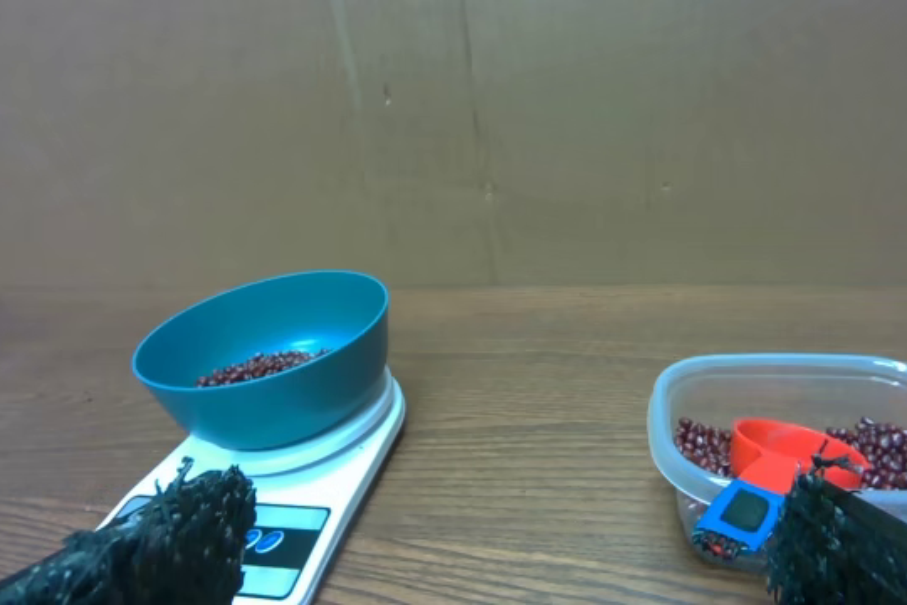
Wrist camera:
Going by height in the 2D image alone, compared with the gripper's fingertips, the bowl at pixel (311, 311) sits higher.
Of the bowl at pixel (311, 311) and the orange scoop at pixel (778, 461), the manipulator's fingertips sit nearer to the orange scoop.
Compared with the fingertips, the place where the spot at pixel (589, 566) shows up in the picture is lower.
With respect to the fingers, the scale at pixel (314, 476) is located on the left.
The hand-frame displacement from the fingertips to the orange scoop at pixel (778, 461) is 119 millimetres right, 102 millimetres down and 128 millimetres forward.
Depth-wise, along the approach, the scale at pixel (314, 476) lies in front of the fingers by 197 millimetres.
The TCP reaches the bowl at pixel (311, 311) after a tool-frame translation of 179 millimetres left, 128 millimetres down and 339 millimetres forward.
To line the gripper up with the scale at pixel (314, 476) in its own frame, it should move 134 millimetres left and 176 millimetres down.
